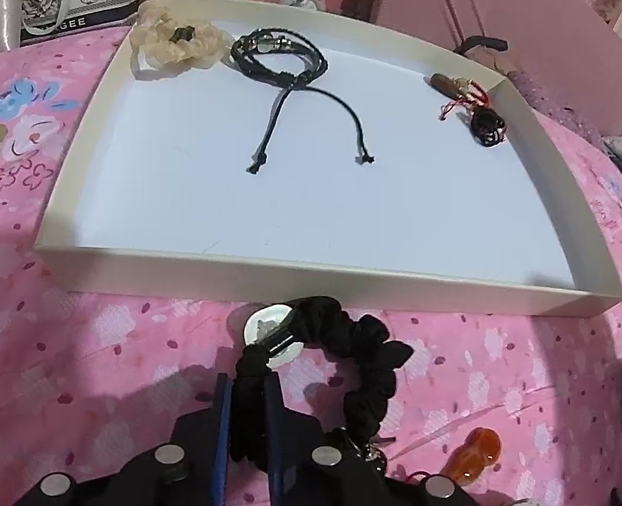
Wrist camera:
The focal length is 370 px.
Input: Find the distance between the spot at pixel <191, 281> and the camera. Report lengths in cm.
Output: ~12.3 centimetres
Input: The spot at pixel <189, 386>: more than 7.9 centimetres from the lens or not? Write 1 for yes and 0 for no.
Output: 1
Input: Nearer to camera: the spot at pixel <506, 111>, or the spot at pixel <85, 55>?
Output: the spot at pixel <85, 55>
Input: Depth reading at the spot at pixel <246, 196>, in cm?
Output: ~16.8 centimetres
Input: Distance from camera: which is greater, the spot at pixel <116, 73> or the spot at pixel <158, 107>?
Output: the spot at pixel <158, 107>
